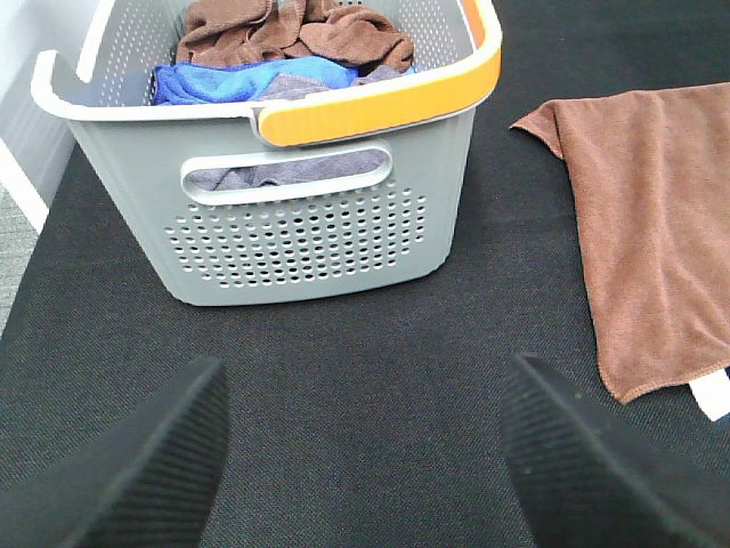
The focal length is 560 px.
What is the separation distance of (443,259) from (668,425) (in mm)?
185

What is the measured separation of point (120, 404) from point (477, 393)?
0.794 feet

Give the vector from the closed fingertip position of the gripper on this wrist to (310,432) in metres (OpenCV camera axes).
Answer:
(-0.034, 0.088, 0.248)

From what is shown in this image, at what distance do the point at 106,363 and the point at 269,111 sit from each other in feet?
0.791

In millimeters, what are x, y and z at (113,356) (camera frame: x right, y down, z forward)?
(-180, 78, 410)

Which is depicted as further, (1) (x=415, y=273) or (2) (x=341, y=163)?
(1) (x=415, y=273)

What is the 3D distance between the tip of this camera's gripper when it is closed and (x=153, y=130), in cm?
21.9

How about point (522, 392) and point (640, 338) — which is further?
point (640, 338)

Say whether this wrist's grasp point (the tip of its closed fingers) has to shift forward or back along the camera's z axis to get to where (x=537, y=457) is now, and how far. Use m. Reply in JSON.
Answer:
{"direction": "back", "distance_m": 0.019}

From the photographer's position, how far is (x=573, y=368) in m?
0.390

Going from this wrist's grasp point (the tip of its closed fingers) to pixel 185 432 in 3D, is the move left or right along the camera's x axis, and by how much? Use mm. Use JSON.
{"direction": "left", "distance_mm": 29}

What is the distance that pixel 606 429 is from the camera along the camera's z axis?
0.087 meters

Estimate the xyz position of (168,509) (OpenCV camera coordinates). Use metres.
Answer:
(-0.030, 0.040, 0.088)

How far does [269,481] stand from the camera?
34.9 centimetres

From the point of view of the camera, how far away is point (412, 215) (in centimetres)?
37.6

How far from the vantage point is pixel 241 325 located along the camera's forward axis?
0.423m

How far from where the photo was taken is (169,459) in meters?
0.087

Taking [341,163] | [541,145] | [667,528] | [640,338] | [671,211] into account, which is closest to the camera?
[667,528]

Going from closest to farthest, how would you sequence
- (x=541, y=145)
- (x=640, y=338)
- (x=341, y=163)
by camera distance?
(x=341, y=163)
(x=640, y=338)
(x=541, y=145)

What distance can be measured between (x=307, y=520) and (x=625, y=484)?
299mm

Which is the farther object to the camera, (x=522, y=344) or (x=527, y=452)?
(x=522, y=344)

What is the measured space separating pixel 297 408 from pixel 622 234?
293 millimetres

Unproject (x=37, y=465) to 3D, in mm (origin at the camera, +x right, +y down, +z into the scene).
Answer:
(-207, 137, 360)

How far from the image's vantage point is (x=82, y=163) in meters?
0.550

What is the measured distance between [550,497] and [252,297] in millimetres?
339

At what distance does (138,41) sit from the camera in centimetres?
48.9

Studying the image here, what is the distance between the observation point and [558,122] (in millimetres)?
549
